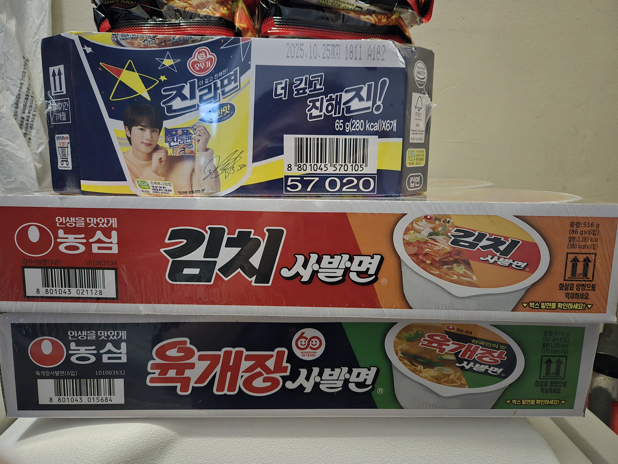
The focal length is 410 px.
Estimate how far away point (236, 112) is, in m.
0.34
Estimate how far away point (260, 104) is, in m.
0.34
